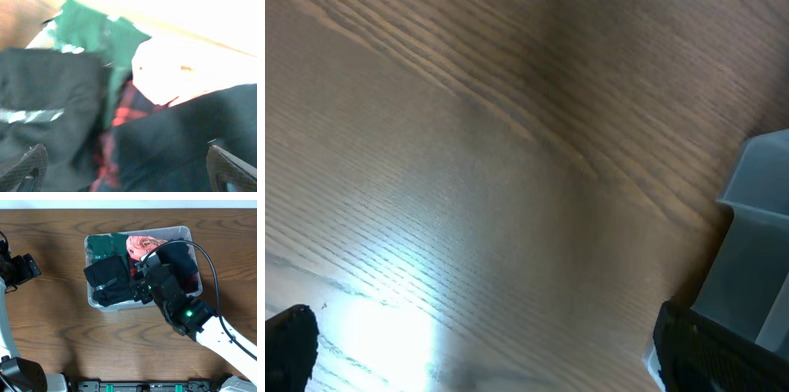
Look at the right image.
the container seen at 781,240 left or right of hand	right
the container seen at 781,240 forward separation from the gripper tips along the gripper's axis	150 millimetres
